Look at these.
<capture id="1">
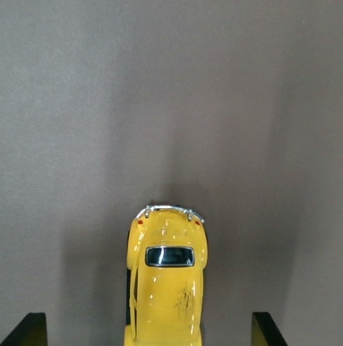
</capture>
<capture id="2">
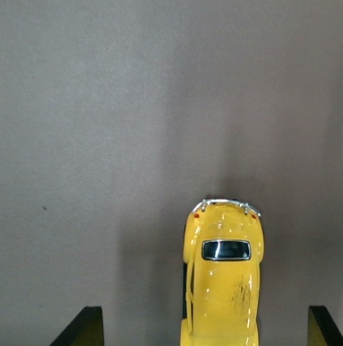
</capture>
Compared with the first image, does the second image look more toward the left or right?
left
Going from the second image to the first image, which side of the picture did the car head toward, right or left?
left
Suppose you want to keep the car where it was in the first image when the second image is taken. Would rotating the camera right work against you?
no
